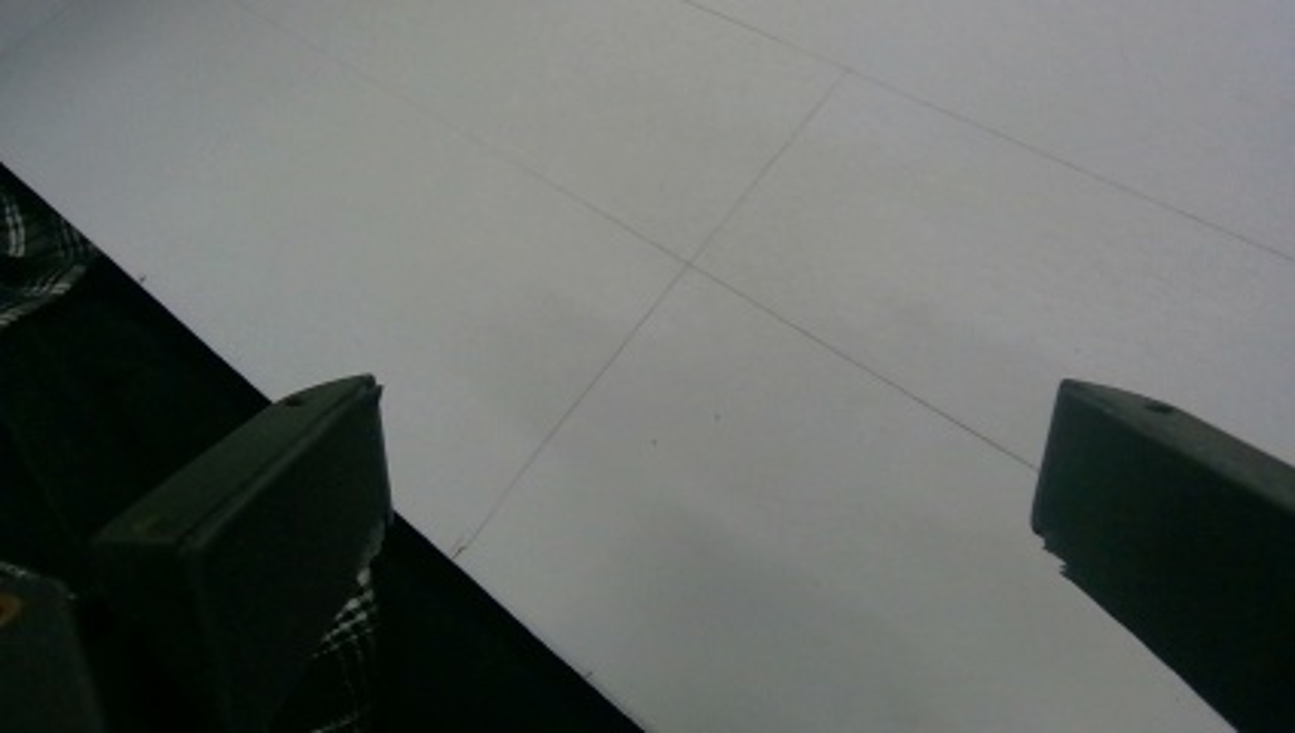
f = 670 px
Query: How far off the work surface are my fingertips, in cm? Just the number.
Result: 7.2
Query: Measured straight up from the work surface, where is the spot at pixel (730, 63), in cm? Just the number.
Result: 0.0
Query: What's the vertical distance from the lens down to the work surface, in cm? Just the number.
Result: 17.9
